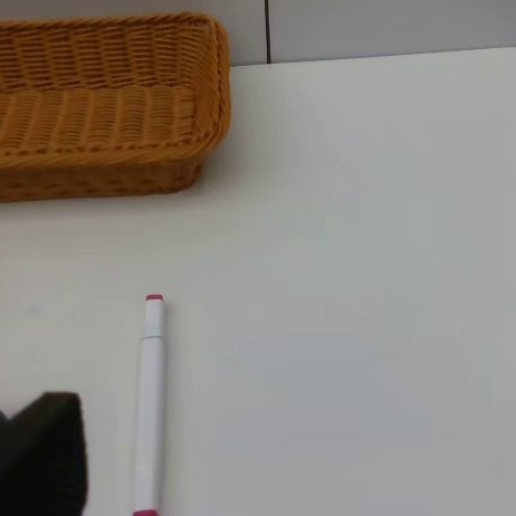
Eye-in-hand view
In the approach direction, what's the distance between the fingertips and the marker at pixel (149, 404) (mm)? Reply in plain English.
About 242mm.
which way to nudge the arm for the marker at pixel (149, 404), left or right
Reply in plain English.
Left, that's it.
